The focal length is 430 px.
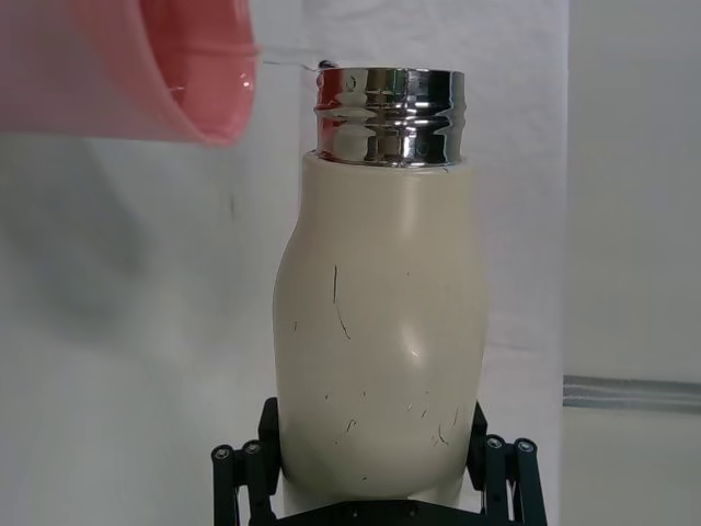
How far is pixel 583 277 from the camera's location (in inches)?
28.23

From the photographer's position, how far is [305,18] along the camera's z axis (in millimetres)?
542

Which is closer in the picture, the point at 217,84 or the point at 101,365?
the point at 217,84

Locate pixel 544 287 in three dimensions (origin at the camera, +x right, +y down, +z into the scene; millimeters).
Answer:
(221, 21, 499)

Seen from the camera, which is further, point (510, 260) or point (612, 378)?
point (612, 378)

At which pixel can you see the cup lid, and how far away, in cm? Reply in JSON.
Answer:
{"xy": [131, 66], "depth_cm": 9.8}

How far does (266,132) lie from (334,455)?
0.322m

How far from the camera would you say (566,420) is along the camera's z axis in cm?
71.8

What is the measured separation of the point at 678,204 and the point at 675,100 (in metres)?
0.170

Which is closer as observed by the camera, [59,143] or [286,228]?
[59,143]

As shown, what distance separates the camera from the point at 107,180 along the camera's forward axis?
196 mm

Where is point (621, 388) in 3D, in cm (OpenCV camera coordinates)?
(44.1, 19.6, 70.6)

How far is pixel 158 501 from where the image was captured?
23.2 centimetres

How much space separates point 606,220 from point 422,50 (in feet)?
1.406

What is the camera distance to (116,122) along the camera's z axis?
118mm

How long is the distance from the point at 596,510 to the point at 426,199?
0.830 metres

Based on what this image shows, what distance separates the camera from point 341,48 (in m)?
0.535

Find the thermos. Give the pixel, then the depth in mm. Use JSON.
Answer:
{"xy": [378, 329], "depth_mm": 111}

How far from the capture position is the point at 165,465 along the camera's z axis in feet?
0.785
